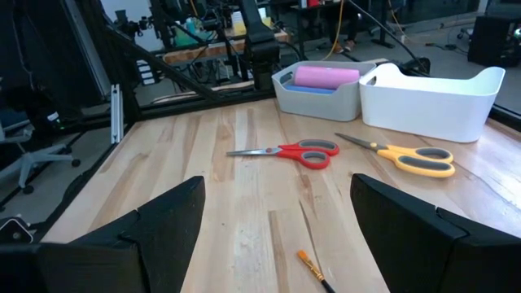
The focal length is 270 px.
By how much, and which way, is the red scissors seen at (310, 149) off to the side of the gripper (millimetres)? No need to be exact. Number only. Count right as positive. 75
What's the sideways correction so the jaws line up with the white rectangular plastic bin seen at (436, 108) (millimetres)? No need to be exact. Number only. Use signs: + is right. 260
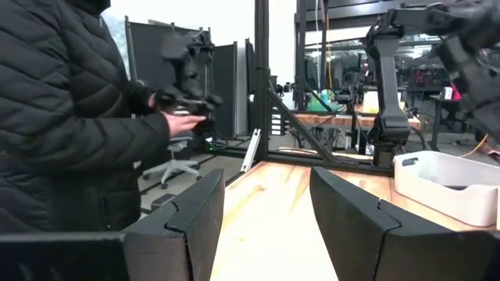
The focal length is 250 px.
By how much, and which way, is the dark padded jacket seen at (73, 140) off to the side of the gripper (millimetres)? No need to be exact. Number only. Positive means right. -308
